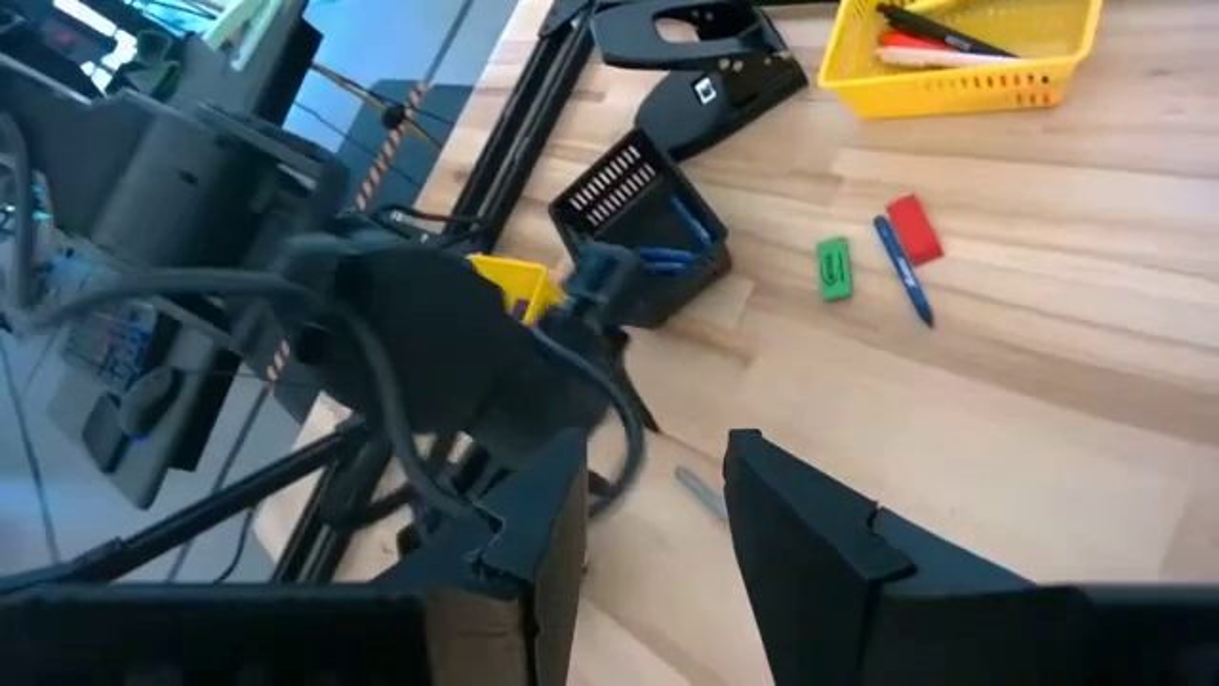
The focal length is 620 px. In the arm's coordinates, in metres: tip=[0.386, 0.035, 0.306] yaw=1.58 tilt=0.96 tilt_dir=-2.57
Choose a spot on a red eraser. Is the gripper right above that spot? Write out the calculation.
Red eraser: pixel (917, 235)
Where the gripper would land: (963, 560)
Gap right in the image ≈ 0.015 m (measured parallel to the ground, though from here the point appears left of the landing spot)
Gap up in the image ≈ 0.204 m
Image right, in the arm's axes = (cos(yaw), sin(yaw)) = (cos(1.58), sin(1.58)) = (-0.009, 1.000)
Image up, in the arm's axes = (-sin(yaw), cos(yaw)) = (-1.000, -0.009)
Move = gap right × image right + gap up × image up = 0.015 × (-0.009, 1.000) + 0.204 × (-1.000, -0.009) = (-0.204, 0.013) m
Goal = tip + move = (0.386, 0.035) + (-0.204, 0.013) = (0.182, 0.048) m
Length of the move = √((-0.204)² + 0.013²) = 0.204 m
Lined up (within 0.02 m)? 0.204 ≥ 0.02, so no
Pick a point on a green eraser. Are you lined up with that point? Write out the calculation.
Green eraser: pixel (831, 248)
Where the gripper would land: (963, 560)
Gap right in the image ≈ -0.040 m
Gap up in the image ≈ 0.213 m
Image right, in the arm's axes = (cos(yaw), sin(yaw)) = (cos(1.58), sin(1.58)) = (-0.009, 1.000)
Image up, in the arm's axes = (-sin(yaw), cos(yaw)) = (-1.000, -0.009)
Move = gap right × image right + gap up × image up = -0.040 × (-0.009, 1.000) + 0.213 × (-1.000, -0.009) = (-0.213, -0.042) m
Goal = tip + move = (0.386, 0.035) + (-0.213, -0.042) = (0.173, -0.007) m
Length of the move = √((-0.213)² + (-0.042)²) = 0.217 m
Lined up (within 0.02 m)? 0.217 ≥ 0.02, so no
